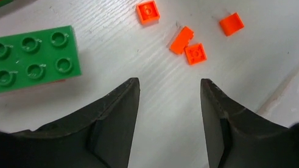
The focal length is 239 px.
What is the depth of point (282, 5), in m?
0.239
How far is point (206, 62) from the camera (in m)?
0.214
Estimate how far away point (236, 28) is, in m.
0.219
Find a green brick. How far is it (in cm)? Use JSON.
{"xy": [32, 58], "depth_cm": 13.8}
